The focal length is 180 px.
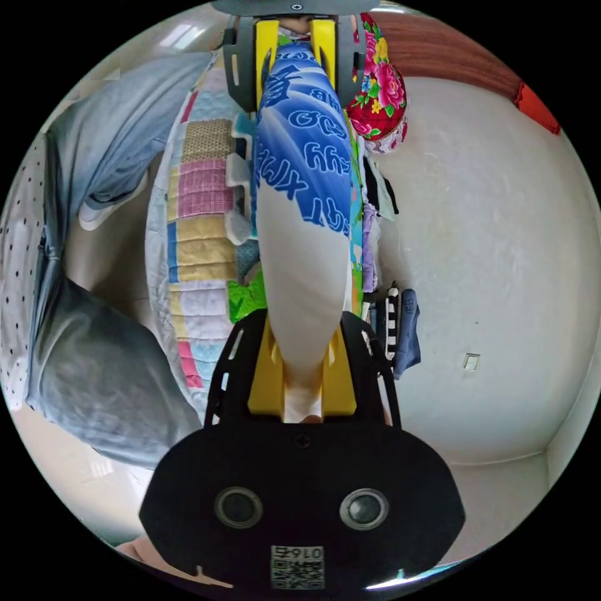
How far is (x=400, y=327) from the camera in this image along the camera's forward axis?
0.82m

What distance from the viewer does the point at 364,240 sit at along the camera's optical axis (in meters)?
0.82

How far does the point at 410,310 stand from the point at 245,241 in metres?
0.86

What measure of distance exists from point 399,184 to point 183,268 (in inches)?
55.88

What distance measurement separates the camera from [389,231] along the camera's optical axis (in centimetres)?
110.9

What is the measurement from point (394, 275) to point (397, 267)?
0.07 m

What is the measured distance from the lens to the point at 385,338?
83.6 centimetres

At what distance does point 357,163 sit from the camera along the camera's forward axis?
72.8 cm

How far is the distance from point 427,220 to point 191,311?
4.554 ft

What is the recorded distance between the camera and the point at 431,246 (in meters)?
0.98

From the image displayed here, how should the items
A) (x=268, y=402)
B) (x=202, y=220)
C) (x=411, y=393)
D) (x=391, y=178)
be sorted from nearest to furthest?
(x=268, y=402) < (x=202, y=220) < (x=391, y=178) < (x=411, y=393)

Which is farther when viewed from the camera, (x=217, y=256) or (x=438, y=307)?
(x=438, y=307)

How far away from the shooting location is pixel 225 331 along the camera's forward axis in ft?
0.77

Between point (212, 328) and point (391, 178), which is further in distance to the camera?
point (391, 178)

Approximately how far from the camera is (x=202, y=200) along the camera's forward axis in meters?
0.20

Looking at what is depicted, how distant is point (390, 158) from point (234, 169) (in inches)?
54.80

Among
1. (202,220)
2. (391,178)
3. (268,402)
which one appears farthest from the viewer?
(391,178)

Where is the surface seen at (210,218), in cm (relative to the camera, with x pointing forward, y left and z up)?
(20.8, 12.8, 12.3)

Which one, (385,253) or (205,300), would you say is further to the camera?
(385,253)

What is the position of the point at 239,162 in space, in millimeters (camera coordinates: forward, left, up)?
(198, 93, 211)

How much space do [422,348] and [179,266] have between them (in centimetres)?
146.6

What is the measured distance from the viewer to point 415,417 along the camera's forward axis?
122.8 centimetres

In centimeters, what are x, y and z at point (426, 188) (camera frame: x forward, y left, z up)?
(88.6, -86.5, 82.5)
